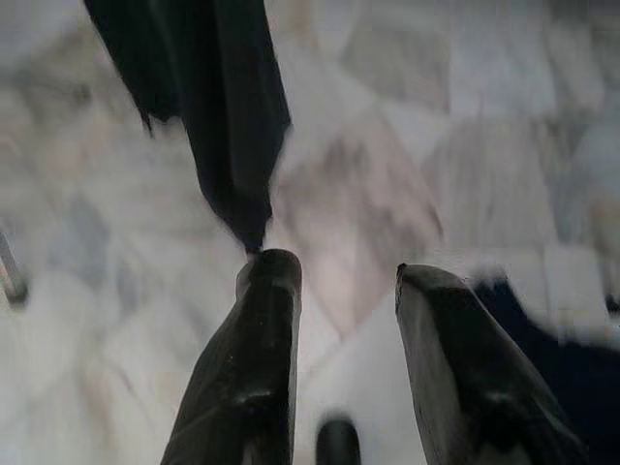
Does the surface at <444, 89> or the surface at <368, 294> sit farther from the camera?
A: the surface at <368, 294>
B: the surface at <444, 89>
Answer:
B: the surface at <444, 89>
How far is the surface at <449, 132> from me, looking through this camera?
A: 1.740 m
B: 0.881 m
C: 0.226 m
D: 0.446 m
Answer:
B: 0.881 m
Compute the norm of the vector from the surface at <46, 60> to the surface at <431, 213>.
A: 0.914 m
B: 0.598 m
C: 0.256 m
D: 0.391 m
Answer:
A: 0.914 m
